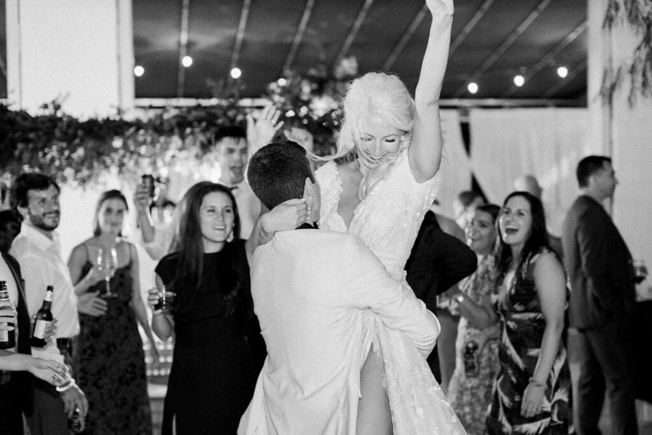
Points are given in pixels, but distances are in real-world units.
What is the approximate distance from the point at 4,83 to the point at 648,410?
5277mm

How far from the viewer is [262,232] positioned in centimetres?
240

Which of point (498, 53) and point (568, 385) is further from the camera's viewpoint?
point (498, 53)

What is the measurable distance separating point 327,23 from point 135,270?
432 cm

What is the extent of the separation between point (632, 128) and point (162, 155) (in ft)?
10.6

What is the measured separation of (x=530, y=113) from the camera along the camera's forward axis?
10.5 m

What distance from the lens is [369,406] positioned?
231 centimetres

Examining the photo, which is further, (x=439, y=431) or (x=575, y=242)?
(x=575, y=242)

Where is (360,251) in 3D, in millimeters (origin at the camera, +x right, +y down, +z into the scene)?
(92, 91, 2146)

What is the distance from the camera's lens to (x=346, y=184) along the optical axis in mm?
2627

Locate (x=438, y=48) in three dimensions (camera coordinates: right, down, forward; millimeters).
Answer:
(303, -455, 2188)

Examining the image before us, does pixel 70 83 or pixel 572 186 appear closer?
pixel 70 83

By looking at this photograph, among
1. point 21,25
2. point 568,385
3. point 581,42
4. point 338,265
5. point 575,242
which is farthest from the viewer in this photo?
point 581,42

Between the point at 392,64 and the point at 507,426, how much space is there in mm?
7014

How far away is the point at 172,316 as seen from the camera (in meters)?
3.56

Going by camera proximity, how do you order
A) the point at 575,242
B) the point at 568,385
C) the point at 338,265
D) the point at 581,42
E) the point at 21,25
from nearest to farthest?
the point at 338,265 → the point at 568,385 → the point at 575,242 → the point at 21,25 → the point at 581,42

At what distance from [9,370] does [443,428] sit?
159 cm

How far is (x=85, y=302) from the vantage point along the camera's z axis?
453 centimetres

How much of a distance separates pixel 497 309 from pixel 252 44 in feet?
19.9

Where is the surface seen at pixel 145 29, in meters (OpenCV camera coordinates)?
(-1.90, -1.98, 8.55)

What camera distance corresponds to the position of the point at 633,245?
5.71 meters

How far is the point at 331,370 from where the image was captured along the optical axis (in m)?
2.18

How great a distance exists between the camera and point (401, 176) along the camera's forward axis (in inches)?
94.0
